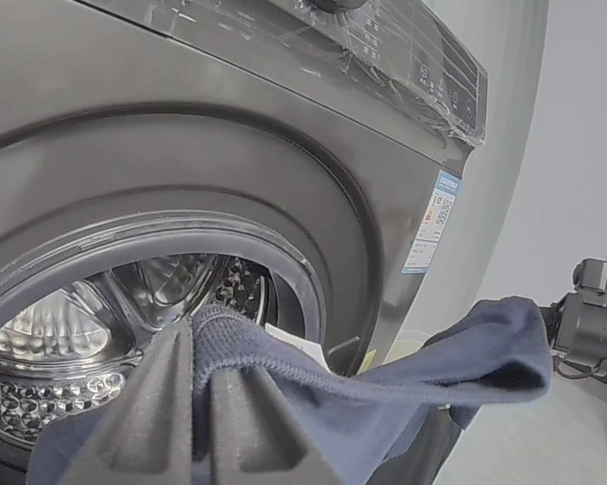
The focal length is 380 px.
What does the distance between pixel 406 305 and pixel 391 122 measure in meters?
0.234

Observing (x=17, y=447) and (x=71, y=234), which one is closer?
(x=71, y=234)

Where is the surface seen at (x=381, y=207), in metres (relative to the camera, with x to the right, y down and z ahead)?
(0.067, -0.028, 0.335)

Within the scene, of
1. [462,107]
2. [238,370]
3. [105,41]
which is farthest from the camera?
[462,107]

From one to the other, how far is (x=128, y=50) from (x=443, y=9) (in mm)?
1282

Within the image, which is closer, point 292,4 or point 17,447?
point 292,4

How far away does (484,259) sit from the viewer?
228.9 centimetres

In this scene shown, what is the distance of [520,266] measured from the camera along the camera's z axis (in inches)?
90.36

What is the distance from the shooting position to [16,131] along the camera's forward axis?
0.129 meters

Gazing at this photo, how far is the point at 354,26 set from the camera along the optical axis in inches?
8.79

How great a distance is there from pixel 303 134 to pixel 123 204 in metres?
0.119

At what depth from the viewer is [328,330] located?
0.380 metres

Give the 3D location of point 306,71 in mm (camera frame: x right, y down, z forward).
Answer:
(5, -100, 215)

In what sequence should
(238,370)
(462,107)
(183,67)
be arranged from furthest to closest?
(462,107) → (183,67) → (238,370)

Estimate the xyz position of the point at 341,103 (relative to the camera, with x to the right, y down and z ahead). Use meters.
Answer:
(0.028, -0.090, 0.247)

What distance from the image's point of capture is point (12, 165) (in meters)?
0.139

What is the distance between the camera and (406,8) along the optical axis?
0.266 metres

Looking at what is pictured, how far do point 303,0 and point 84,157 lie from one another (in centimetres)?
14.9

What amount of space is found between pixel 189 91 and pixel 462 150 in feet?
1.071

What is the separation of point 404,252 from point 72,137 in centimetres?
32.4

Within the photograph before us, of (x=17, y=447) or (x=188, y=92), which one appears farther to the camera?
(x=17, y=447)

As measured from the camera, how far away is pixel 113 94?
149mm

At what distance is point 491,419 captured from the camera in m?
1.452
